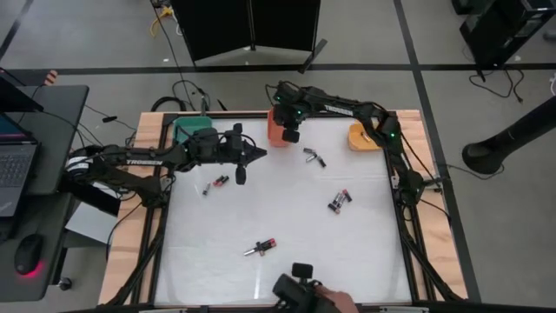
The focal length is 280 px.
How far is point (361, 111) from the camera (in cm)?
77.0
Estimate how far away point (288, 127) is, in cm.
102.9
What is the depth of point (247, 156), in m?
0.830
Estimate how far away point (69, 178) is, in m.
0.680
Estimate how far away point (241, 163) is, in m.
0.833
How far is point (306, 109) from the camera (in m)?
0.874
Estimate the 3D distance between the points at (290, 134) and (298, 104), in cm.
15.7
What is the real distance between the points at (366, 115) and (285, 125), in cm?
35.4
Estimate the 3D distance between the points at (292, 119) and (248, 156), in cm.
25.2
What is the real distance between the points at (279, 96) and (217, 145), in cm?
26.8
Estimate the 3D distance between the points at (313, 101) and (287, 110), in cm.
16.6
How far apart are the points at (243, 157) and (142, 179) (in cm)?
34.1
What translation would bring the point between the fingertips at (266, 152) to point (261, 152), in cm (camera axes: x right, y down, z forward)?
-1.7, 0.0, 0.4
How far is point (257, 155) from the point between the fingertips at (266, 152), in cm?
3.4
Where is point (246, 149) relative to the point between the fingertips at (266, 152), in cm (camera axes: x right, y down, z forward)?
-6.2, -0.8, -1.0
